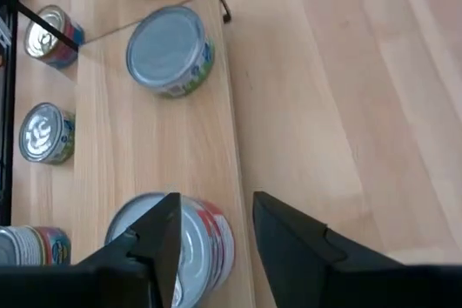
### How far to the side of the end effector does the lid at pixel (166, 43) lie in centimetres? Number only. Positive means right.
-3.3

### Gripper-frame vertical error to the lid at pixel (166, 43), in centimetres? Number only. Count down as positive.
-6.1

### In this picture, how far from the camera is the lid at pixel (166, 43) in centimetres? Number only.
27.1

